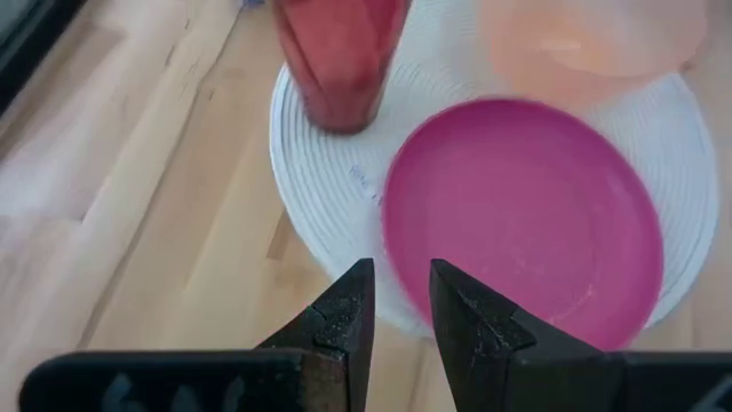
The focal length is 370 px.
Prompt: Does the camera see pixel <467, 97> at a greater distance than pixel <406, 299>? Answer in JSON.
Response: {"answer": true}

Prompt: What distance is pixel <566, 325> from the camera at (millimeters)? Answer in JSON.
Response: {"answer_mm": 254}

Prompt: Please tell me the depth of pixel <47, 234> as seen from the camera. Measure in millimeters. Answer in JSON.
Response: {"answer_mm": 259}

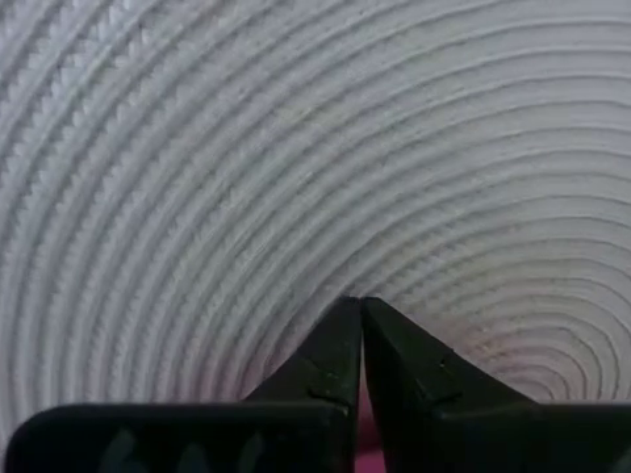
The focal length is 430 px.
Prompt: Does the camera see pixel <598, 279> at a greater distance than pixel <237, 141>? Answer in JSON.
Response: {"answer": true}

Prompt: What distance is pixel <460, 292> from the camera at (millimeters)? Answer in JSON.
Response: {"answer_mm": 111}

Prompt: Please tell me the depth of pixel <276, 137> as seen from the camera. Measure in millimeters. Answer in JSON.
Response: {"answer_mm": 90}

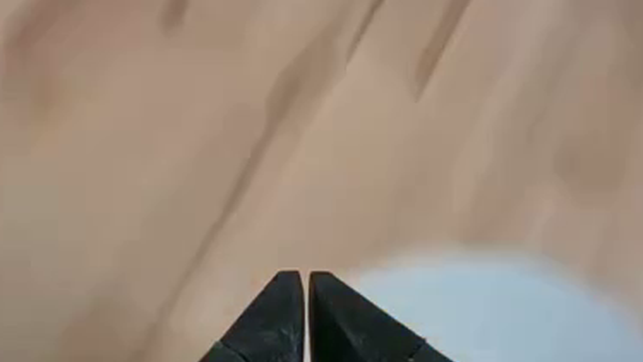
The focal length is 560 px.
Prompt: What distance is pixel <201, 273> from the camera at (millimeters)? Answer in JSON.
Response: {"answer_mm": 234}

Prompt: Please tell me the depth of pixel <534, 275> as seen from the camera. Measure in millimeters. Answer in JSON.
Response: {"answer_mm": 300}

